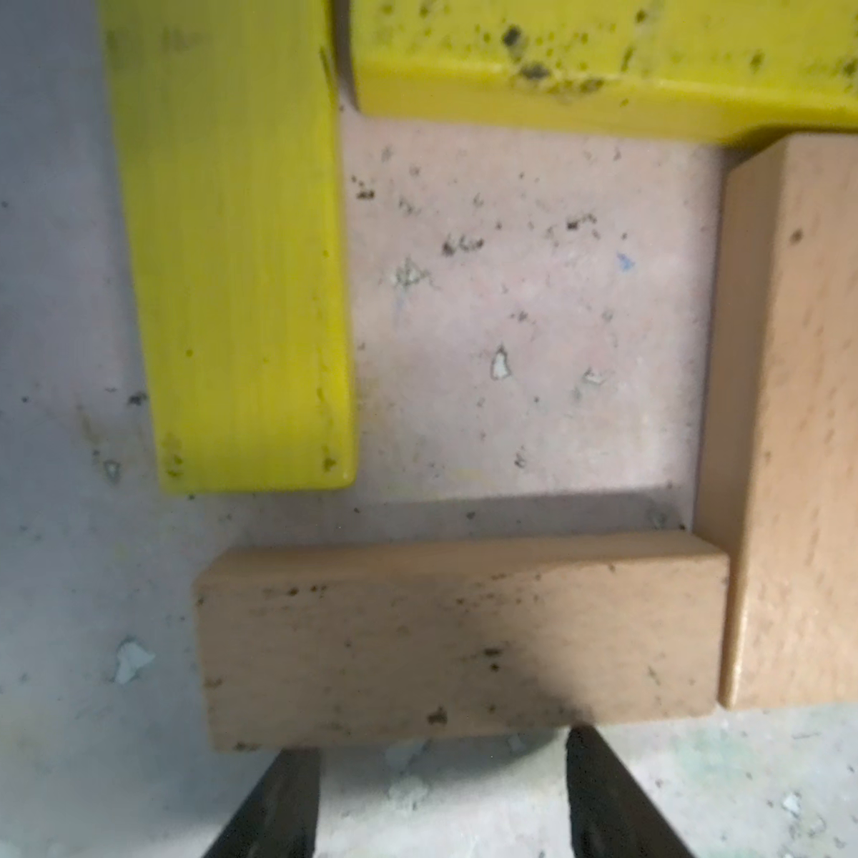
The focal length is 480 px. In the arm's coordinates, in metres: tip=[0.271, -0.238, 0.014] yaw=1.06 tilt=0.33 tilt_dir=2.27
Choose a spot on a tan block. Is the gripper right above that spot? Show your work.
Tan block: pixel (456, 638)
Going straight down, the gripper lands at: (444, 725)
Offset right in the image ≈ 0.001 m
Offset up in the image ≈ 0.026 m
Image right, in the arm's axes = (cos(yaw), sin(yaw)) = (cos(1.06), sin(1.06)) = (0.489, 0.872)
Image up, in the arm's axes = (-sin(yaw), cos(yaw)) = (-0.872, 0.489)
Move = offset right × image right + offset up × image up = 0.001 × (0.489, 0.872) + 0.026 × (-0.872, 0.489) = (-0.022, 0.014) m
New position = tip + move = (0.271, -0.238) + (-0.022, 0.014) = (0.249, -0.224) m
Distance to move = √((-0.022)² + 0.014²) = 0.026 m
Lined up (within 0.02 m)? 0.026 ≥ 0.02, so no
